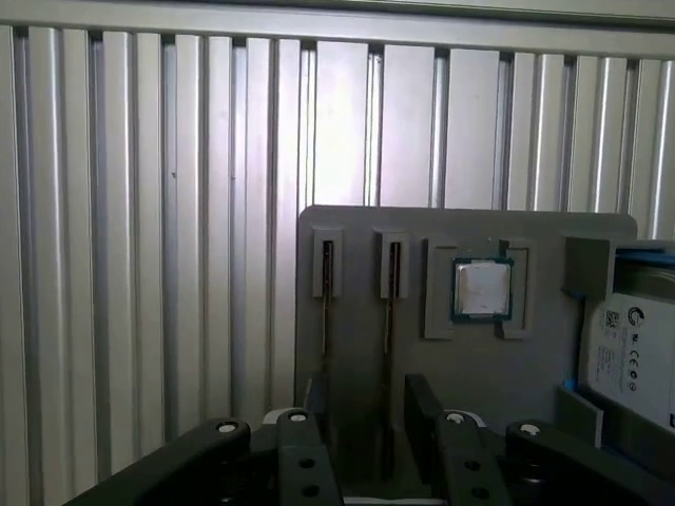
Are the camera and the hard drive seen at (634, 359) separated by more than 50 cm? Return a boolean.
false
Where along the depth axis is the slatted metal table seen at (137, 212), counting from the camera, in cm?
24.0 cm
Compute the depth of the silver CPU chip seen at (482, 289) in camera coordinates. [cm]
23.5 cm
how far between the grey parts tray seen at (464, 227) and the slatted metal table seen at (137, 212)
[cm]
18.9 cm
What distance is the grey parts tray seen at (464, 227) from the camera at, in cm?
24.2 cm
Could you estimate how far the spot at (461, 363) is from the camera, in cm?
24.9 cm
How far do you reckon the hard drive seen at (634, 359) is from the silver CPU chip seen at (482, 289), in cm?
8.1 cm
